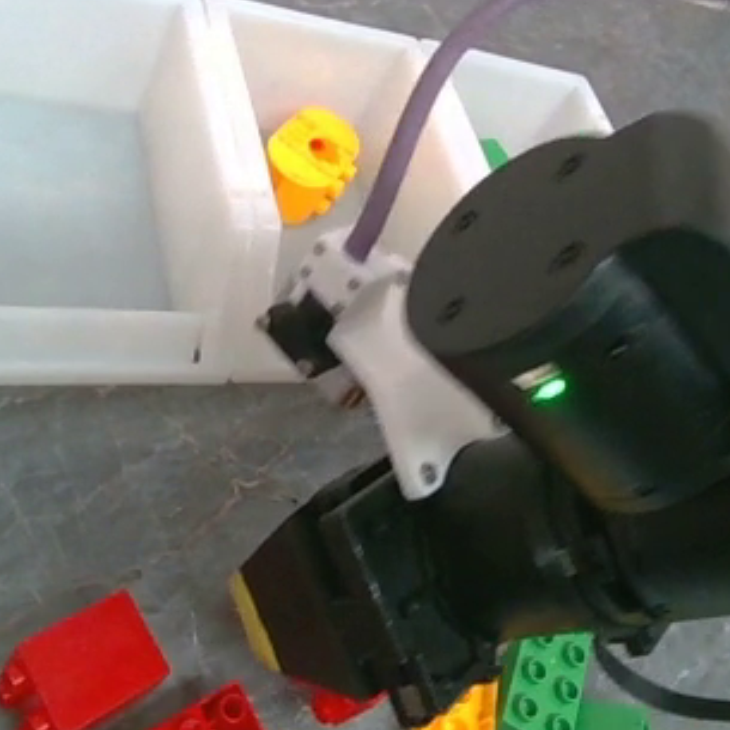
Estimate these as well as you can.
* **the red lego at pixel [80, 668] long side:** 4.7 centimeters
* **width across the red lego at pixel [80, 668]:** 3.3 centimeters
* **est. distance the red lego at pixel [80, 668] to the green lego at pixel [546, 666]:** 18.5 centimeters
